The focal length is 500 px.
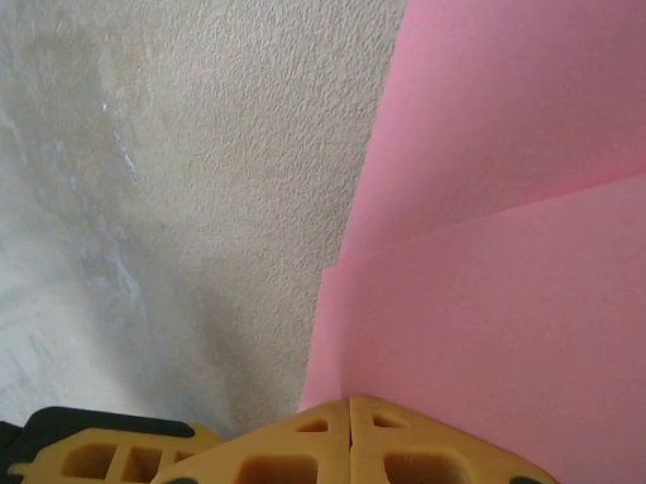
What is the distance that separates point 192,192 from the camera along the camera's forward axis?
104mm

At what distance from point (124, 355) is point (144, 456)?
0.176 ft

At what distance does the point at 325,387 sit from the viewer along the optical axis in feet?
0.312

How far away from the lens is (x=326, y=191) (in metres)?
0.077

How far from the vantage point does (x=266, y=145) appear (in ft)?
0.272

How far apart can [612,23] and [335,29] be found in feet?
0.110

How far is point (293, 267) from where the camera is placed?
90 mm

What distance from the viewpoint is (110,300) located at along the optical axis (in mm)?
162

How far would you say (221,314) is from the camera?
115mm

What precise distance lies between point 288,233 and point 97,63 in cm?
6.2

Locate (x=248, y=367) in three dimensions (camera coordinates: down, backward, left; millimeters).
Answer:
(29, -116, 17)

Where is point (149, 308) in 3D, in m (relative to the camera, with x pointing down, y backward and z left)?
(0.019, -0.143, 0.048)

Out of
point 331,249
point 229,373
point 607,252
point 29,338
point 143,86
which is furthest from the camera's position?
point 29,338

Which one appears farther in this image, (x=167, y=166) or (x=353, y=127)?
(x=167, y=166)

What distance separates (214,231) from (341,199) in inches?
1.51

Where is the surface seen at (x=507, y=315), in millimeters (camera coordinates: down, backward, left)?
(9, -63, -24)

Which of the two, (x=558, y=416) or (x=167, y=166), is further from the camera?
(x=167, y=166)

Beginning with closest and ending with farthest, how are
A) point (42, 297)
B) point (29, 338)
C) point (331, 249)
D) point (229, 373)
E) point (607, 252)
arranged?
point (607, 252) < point (331, 249) < point (229, 373) < point (42, 297) < point (29, 338)

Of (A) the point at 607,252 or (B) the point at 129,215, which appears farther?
(B) the point at 129,215

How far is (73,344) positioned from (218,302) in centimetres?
13.1

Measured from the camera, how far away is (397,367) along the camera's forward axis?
80 mm

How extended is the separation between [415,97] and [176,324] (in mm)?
97

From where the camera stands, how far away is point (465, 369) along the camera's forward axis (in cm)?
7.0
